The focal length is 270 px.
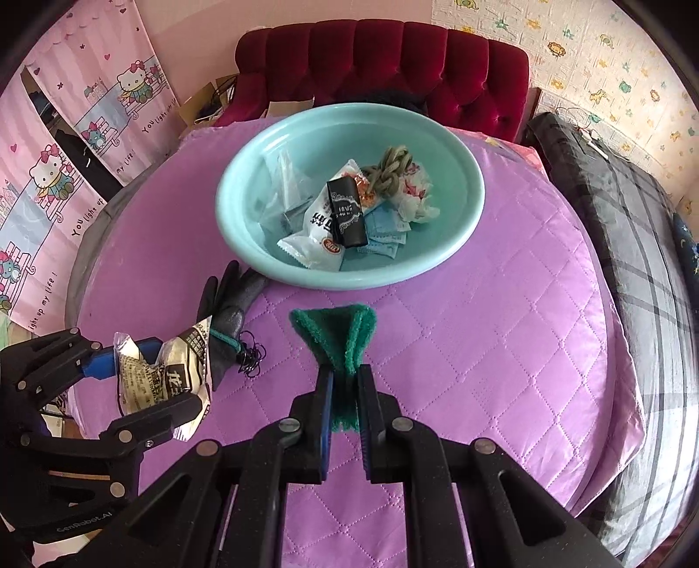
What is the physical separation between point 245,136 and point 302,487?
0.551 meters

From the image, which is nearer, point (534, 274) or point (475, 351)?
point (475, 351)

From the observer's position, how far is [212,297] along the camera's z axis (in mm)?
269

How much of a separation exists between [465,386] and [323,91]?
1.141 meters

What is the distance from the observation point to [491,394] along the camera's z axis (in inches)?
8.81

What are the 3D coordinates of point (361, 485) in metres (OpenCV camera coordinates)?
(0.015, 0.170, 0.210)

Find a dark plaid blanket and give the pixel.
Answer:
(633, 244)

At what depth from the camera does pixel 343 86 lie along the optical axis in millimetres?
815

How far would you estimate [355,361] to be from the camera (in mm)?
114

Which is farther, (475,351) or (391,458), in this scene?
(475,351)

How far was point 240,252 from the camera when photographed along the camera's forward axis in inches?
7.99

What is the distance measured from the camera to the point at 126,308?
30.0 centimetres

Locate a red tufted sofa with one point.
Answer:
[393,57]

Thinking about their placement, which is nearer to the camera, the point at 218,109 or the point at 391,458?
the point at 391,458

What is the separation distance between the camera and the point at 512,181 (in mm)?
322

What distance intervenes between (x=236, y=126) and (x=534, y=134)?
1273 millimetres

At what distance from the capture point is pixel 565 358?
0.221 meters

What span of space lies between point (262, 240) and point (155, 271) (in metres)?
0.190

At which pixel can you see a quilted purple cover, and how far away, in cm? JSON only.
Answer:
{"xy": [502, 328], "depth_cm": 24.7}

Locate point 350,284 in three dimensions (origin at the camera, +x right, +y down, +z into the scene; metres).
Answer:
(0.004, -0.013, 0.184)
